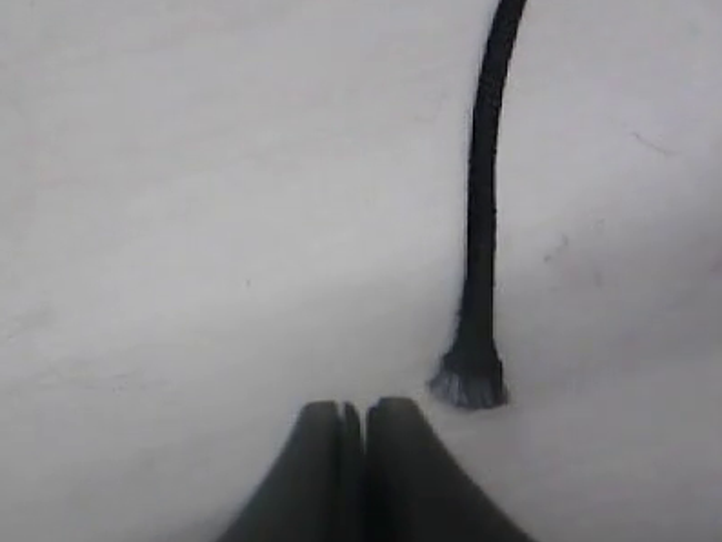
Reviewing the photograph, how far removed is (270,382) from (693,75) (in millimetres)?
133

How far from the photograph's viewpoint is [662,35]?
0.229 meters

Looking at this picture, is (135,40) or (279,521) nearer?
(279,521)

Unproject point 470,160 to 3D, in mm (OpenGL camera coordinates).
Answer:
(28, 28, -229)

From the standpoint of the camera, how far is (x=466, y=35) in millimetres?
230

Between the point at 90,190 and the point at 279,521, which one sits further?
the point at 90,190

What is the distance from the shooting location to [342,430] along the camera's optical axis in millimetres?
105

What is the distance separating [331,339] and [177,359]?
0.040 m

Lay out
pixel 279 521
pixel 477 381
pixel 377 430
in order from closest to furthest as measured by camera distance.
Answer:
pixel 279 521
pixel 377 430
pixel 477 381

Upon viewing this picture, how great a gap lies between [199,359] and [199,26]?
86mm

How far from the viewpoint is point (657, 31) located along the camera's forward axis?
22.9cm

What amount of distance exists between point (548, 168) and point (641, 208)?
0.025 metres

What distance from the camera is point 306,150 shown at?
0.757 feet

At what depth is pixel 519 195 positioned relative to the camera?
229mm

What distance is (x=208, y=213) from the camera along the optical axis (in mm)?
231

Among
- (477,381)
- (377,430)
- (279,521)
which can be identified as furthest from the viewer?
(477,381)

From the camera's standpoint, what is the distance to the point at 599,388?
0.227 meters

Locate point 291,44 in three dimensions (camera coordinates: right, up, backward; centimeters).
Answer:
(-1.8, 5.9, -23.2)

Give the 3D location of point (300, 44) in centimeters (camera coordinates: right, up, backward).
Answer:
(-1.6, 5.9, -23.1)

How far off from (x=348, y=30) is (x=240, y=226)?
5.8 cm

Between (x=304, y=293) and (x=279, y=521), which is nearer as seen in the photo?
(x=279, y=521)

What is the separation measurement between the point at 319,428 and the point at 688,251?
151mm

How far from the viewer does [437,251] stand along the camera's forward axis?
229 millimetres
